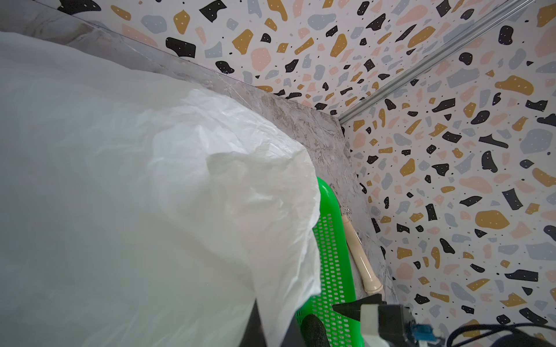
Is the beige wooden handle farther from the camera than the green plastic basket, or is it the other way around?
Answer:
the beige wooden handle
